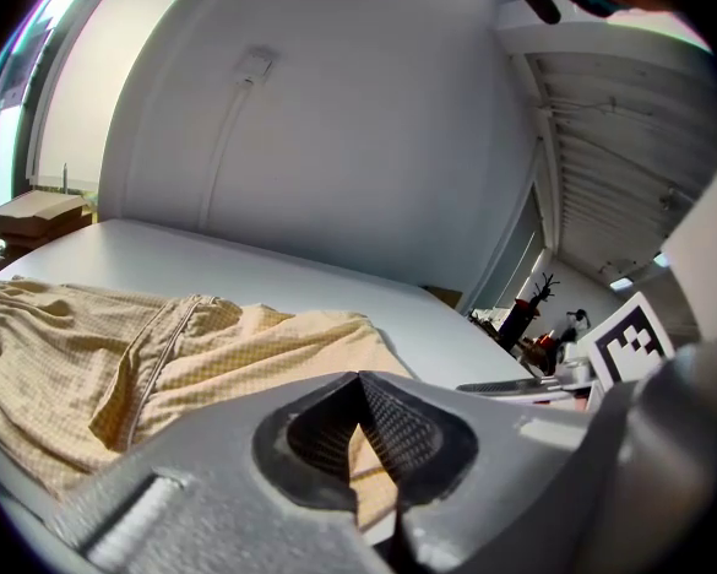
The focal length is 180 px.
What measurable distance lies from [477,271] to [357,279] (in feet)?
4.33

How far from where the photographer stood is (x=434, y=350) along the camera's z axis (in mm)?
368

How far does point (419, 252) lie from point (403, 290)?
0.35 meters

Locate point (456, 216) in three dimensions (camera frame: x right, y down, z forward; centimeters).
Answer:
(55.4, -39.7, 93.4)

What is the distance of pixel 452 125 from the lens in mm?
627

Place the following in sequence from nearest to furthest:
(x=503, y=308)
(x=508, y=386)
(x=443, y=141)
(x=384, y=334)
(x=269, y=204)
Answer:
(x=508, y=386)
(x=384, y=334)
(x=269, y=204)
(x=443, y=141)
(x=503, y=308)

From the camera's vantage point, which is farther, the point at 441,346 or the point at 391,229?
the point at 391,229

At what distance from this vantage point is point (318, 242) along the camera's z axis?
64.0 cm

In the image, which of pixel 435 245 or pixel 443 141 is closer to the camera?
pixel 443 141

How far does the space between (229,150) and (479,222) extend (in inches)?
54.42

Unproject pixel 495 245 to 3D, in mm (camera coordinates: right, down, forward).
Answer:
(1216, -361, 1399)

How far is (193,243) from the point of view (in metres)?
0.36

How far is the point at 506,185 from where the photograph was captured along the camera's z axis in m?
1.07

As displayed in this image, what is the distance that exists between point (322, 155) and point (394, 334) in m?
0.56

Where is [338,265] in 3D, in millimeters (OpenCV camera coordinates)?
(-78, -86, 730)

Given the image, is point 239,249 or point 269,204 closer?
point 239,249

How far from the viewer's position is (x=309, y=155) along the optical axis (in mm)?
487

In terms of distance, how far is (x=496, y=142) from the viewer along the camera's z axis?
0.80 m

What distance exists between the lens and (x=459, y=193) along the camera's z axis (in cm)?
85.5

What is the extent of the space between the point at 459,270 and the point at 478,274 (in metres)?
0.40

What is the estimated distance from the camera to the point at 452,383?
288 millimetres

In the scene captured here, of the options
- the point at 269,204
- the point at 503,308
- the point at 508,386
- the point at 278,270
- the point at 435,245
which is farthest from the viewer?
the point at 503,308

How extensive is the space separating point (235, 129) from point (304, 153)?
0.701 ft
